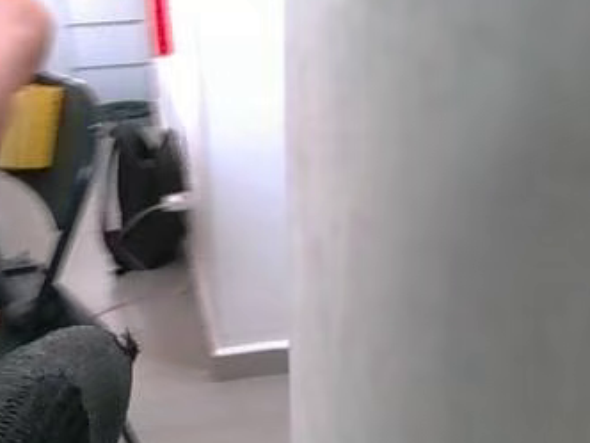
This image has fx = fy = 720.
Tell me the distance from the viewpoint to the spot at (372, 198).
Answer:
Approximately 5.3 cm.
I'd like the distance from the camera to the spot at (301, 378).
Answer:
Approximately 6.3 cm.
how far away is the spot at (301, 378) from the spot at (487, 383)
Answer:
Approximately 1.7 cm.
